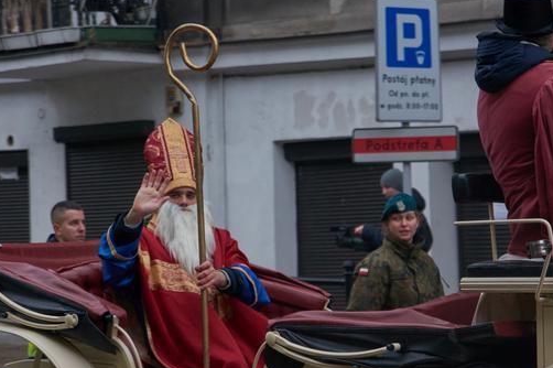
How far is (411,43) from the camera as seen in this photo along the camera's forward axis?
18986mm

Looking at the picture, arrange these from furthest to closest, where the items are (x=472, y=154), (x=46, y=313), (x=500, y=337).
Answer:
(x=472, y=154), (x=46, y=313), (x=500, y=337)

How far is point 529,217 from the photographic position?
32.1 ft

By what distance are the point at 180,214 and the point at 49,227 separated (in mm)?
18889

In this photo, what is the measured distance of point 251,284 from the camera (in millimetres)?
12877

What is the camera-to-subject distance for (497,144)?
10.1 m

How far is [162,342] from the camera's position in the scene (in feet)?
42.3

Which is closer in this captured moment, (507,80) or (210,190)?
(507,80)

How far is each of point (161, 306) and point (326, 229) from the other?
15778 millimetres

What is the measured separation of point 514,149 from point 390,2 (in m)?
9.07

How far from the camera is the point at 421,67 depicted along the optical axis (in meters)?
19.0

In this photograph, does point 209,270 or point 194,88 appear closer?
point 209,270

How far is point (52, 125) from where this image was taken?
31.6m

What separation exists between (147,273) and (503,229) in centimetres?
1226

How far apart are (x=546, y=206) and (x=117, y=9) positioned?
64.1 feet

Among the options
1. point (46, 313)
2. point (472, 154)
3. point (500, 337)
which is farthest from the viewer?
point (472, 154)

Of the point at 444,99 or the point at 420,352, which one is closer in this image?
the point at 420,352

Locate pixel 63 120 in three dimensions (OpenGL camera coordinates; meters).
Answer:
(-2.46, 0.73, -31.34)

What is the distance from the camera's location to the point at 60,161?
3161 cm

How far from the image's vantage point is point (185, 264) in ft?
42.9

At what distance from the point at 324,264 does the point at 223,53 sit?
2.53m

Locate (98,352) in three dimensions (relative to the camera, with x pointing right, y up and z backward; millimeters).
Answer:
(-809, -764, -12356)

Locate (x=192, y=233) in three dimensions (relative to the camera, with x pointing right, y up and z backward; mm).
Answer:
(-409, -238, -13194)
